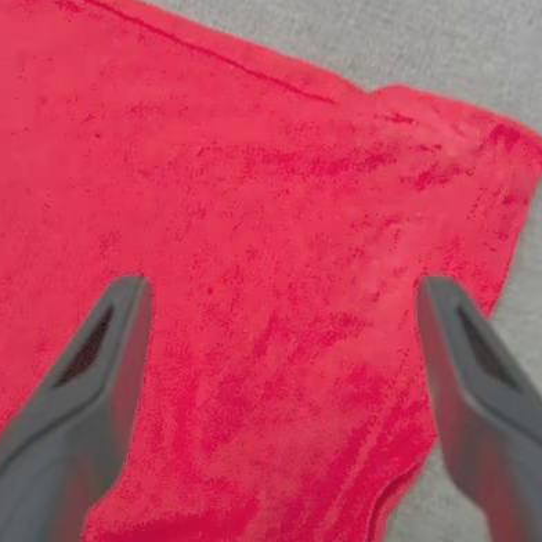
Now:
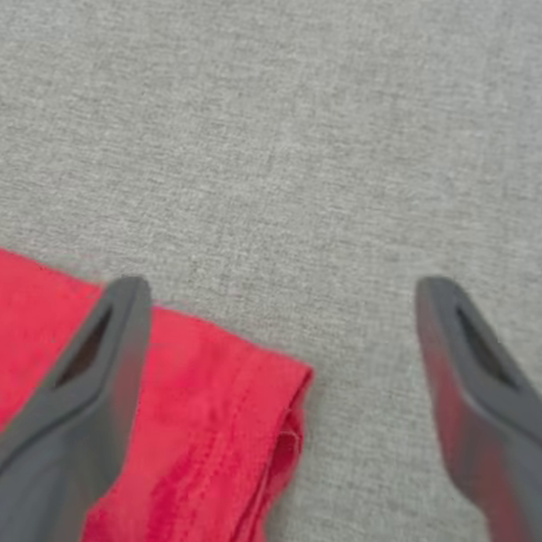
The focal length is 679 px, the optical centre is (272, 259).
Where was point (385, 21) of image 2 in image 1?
[513, 119]
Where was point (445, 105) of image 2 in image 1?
out of view
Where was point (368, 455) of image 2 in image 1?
out of view
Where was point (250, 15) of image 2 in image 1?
[377, 86]
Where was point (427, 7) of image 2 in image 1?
out of view
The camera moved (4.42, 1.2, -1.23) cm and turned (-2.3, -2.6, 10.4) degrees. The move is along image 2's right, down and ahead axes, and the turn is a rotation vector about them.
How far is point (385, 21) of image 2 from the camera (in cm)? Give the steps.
Same point in image 1: (513, 119)
Lens distortion: small
With the camera's turn undone = (513, 119) rotated by (2.3, 2.6, -10.4) degrees = (518, 43)
Parallax in x = 518 - 385 = 133 px
Pixels from centre = 518 - 272 = 246 px
Depth = (focal length * move right - pixels from centre * move ahead) / parallax = (679 * 4.42 - 246 * (-1.23)) / 133 = (3001.18 - (-302.58)) / 133 = 3303.76 / 133 = 24.8 cm
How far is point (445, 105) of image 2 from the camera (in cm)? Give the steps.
Same point in image 1: out of view, so can't triangulate
Estimated depth: about 23.1 cm
